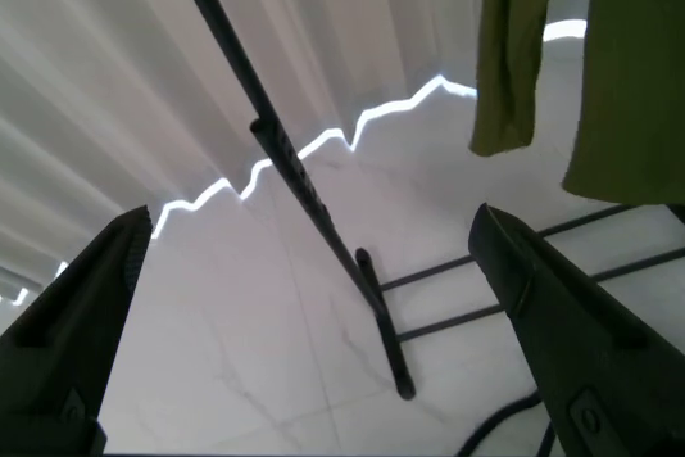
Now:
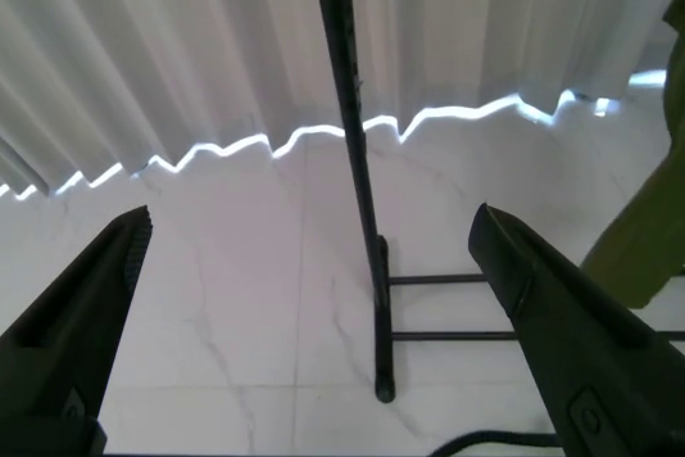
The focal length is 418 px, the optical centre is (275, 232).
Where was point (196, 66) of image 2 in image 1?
[145, 140]
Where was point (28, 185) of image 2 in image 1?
[20, 289]
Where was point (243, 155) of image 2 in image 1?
[212, 205]
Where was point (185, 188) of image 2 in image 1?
[166, 248]
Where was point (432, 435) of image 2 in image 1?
[457, 416]
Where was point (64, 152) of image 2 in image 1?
[44, 250]
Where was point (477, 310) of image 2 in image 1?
[465, 290]
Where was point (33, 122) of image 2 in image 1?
[8, 235]
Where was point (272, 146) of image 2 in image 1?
[237, 189]
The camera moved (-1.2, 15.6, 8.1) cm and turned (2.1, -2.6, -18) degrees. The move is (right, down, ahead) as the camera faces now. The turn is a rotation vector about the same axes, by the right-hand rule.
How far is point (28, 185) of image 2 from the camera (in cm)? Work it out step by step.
In image 1: (20, 289)
Lens distortion: small
Corrected for the turn = (20, 289) rotated by (-2.1, 2.6, 18) degrees = (37, 226)
Disparity in y = 226 - 185 = 41 px
Pixels from centre = 226 - 232 = -6 px
Depth = (focal length * move down - pixels from centre * move ahead) / disparity = (418 * 15.6 - (-6) * 8.1) / 41 = (6520.8 - (-48.6)) / 41 = 6569.4 / 41 = 160.2 cm
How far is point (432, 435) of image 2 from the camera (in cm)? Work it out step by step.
In image 1: (457, 416)
Lens distortion: small
Corrected for the turn = (457, 416) rotated by (-2.1, 2.6, 18) degrees = (412, 490)
Disparity in y = 490 - 435 = 55 px
Pixels from centre = 490 - 232 = 258 px
Depth = (focal length * move down - pixels from centre * move ahead) / disparity = (418 * 15.6 - 258 * 8.1) / 55 = (6520.8 - 2089.8) / 55 = 4431 / 55 = 80.6 cm
